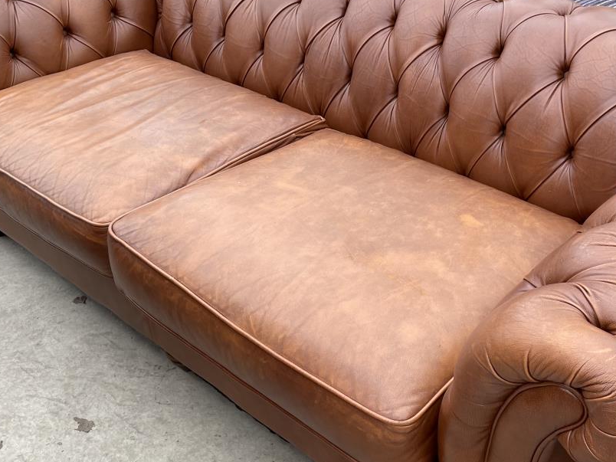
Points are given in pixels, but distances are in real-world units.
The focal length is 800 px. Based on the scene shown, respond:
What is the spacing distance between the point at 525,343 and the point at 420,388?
31 centimetres

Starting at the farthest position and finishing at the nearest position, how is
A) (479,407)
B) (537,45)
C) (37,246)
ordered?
(37,246)
(537,45)
(479,407)

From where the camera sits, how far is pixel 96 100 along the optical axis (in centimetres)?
214

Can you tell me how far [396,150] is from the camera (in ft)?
6.18

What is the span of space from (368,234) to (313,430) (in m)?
0.38

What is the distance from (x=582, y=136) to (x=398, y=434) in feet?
2.38

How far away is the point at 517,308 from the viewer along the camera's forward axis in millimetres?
994

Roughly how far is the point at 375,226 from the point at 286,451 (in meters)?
0.53

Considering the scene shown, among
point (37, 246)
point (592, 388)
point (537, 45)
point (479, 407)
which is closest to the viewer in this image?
point (592, 388)

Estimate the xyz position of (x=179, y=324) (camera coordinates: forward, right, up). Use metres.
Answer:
(1.55, -0.25, -0.18)

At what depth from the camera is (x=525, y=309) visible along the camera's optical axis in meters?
0.98

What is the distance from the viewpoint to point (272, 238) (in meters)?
1.53

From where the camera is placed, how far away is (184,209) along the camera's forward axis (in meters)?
1.65

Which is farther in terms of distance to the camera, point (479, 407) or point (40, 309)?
point (40, 309)

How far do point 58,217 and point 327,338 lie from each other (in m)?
0.79

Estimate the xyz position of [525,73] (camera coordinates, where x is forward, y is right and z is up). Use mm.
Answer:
(1627, 450, 324)

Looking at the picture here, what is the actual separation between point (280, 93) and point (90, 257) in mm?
688

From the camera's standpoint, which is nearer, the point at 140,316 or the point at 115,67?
the point at 140,316

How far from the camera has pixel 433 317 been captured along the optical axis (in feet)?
4.31

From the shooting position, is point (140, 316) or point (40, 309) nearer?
point (140, 316)

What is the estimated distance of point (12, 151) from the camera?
1975mm

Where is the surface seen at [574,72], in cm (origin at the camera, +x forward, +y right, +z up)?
(157, 53, 32)

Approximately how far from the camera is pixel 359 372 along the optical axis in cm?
125
